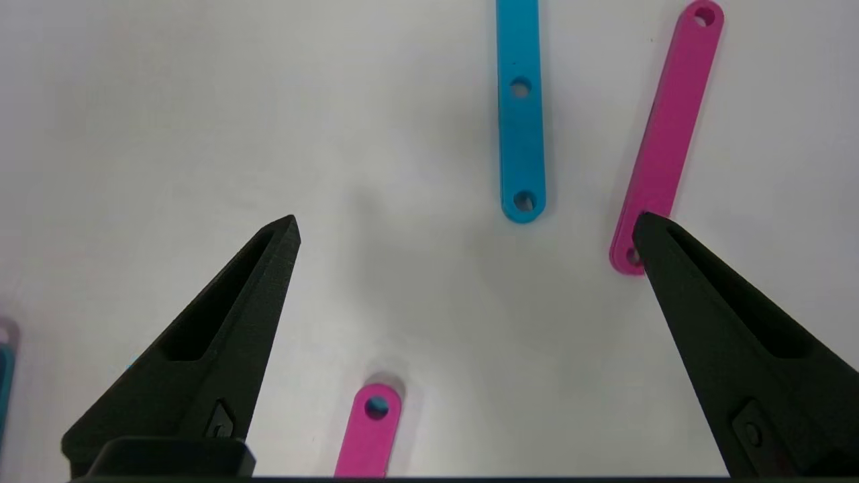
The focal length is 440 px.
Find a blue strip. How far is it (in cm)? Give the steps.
Pixel: (517, 96)
Opposite edges: (499, 112), (542, 110)
Apparent size = sqrt((542 - 499)^2 + (112 - 110)^2) = 43 px
Physical size: about 1.9 cm
Distance = focal length * physical size / apparent size = 440 * 1.9 / 43 = 19.4 cm
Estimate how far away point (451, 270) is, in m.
0.190
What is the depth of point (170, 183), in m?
0.195
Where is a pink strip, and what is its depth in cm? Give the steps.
Pixel: (669, 129)
Opposite edges: (644, 130), (689, 143)
Apparent size = sqrt((689 - 644)^2 + (143 - 130)^2) = 47 px
Physical size: about 2.0 cm
Distance = focal length * physical size / apparent size = 440 * 2.0 / 47 = 18.7 cm
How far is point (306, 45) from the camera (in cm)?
20.0
